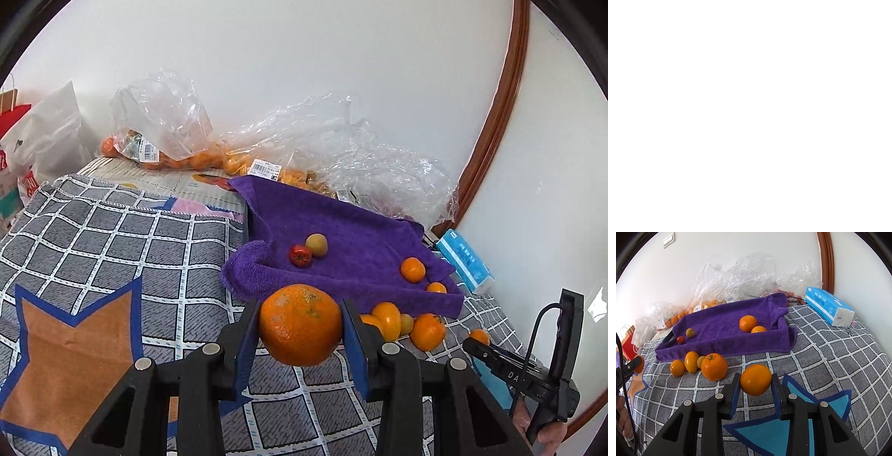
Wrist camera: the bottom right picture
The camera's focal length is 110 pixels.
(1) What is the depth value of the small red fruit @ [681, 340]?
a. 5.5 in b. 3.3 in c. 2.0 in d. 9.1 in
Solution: d
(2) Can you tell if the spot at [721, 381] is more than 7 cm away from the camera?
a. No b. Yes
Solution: b
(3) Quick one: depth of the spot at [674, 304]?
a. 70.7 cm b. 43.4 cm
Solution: b
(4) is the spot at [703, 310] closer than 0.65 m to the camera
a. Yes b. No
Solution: a
